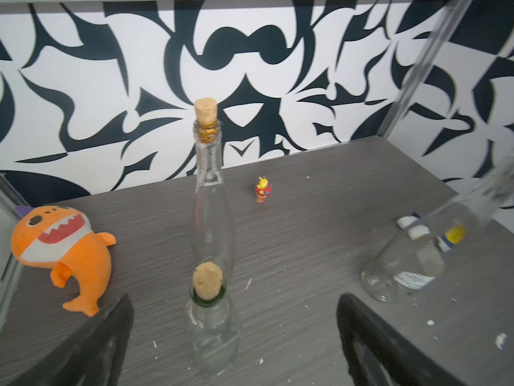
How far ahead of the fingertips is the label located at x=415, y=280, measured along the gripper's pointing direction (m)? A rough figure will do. 0.18
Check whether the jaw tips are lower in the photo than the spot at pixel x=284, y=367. no
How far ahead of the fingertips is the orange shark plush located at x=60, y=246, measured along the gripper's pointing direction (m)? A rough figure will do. 0.24
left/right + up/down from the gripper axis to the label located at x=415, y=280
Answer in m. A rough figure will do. 0.29 to the right and 0.19 down
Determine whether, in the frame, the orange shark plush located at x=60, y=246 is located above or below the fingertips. above
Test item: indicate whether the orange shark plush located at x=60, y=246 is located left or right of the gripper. left
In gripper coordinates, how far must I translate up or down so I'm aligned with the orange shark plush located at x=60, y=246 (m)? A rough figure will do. 0.18 down
